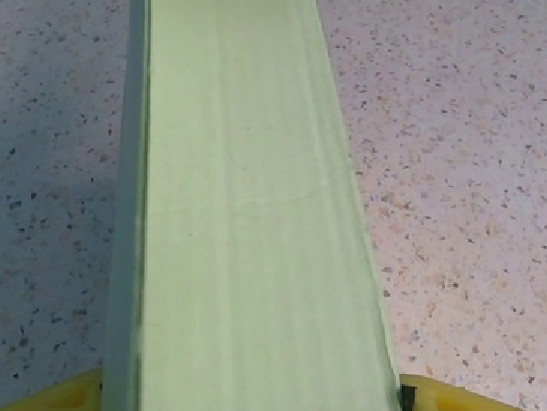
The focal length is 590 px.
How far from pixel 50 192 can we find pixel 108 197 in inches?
0.94

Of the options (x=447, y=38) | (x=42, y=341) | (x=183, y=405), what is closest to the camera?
(x=183, y=405)

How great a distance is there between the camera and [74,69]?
0.274 m

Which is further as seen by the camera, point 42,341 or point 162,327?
point 42,341

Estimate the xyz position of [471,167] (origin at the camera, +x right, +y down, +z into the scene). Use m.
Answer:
(0.085, -0.017, 0.255)

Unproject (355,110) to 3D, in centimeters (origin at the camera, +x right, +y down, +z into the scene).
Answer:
(3.8, -4.4, 27.1)

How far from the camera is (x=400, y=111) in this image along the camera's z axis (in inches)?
10.69

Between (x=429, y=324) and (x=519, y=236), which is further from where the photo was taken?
(x=519, y=236)

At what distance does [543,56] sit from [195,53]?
248 millimetres

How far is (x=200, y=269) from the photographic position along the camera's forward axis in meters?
0.084

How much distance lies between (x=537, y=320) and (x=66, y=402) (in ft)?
0.608

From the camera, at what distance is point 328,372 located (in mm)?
78

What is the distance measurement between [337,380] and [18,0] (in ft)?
0.975

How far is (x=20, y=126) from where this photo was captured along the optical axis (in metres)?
0.252

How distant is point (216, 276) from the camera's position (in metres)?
0.083

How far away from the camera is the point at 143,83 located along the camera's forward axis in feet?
0.344

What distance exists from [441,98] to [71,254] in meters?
0.181

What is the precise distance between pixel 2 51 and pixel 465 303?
0.786ft

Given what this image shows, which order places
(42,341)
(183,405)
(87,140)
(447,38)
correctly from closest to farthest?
(183,405) → (42,341) → (87,140) → (447,38)

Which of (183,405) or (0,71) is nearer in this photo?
(183,405)

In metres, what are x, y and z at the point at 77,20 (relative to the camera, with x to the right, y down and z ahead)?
(-0.101, -0.096, 0.295)

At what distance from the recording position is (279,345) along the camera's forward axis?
0.079m

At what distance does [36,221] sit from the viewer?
226 mm
